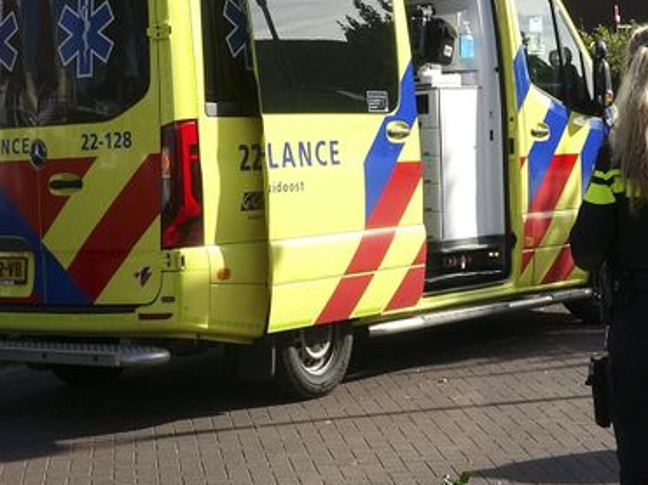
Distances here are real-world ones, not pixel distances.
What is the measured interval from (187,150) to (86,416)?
5.96 feet

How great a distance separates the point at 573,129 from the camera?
1098cm

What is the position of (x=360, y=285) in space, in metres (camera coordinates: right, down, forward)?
(0.21, 0.24, 9.18)

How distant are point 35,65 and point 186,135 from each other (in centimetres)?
109

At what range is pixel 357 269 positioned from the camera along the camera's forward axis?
30.0ft

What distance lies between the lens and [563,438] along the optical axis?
8172mm

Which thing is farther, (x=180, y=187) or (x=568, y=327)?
(x=568, y=327)

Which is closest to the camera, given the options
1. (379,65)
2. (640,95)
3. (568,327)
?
(640,95)

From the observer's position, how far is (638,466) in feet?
16.5

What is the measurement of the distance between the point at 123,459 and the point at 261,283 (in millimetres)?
1219

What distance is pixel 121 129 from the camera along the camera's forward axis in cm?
836

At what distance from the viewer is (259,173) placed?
28.2 feet

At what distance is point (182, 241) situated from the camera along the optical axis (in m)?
8.24

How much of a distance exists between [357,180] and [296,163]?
1.79 ft

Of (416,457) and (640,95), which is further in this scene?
(416,457)

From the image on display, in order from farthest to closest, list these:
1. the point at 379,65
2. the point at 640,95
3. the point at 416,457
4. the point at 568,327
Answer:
the point at 568,327
the point at 379,65
the point at 416,457
the point at 640,95

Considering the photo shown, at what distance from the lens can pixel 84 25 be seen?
8.52 metres

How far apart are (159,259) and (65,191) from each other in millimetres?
705

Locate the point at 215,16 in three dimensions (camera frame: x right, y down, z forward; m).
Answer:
(-0.56, -1.18, 8.46)

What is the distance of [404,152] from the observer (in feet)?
31.1

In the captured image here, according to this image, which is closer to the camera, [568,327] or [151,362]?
[151,362]

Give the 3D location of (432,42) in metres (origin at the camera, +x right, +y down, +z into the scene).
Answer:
(0.68, -1.26, 10.21)

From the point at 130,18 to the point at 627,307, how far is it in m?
4.08
